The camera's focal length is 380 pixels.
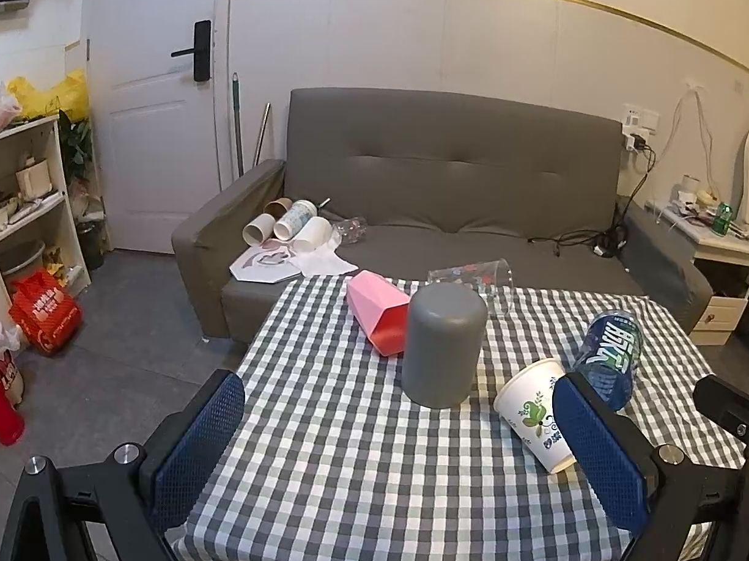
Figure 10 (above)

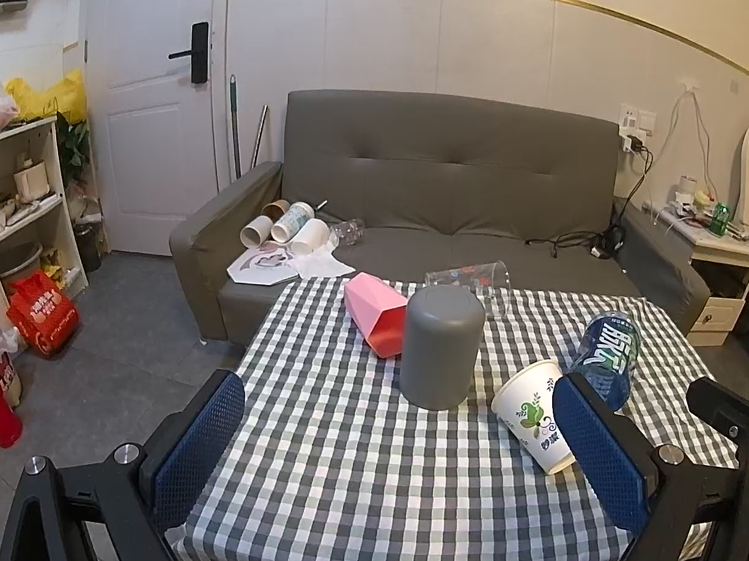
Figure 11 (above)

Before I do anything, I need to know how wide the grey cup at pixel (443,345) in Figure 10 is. approximately 6.5 centimetres
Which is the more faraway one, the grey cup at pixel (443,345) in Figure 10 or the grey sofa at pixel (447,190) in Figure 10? the grey sofa
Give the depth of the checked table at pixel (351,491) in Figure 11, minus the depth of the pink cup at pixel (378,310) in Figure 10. -12.6 centimetres
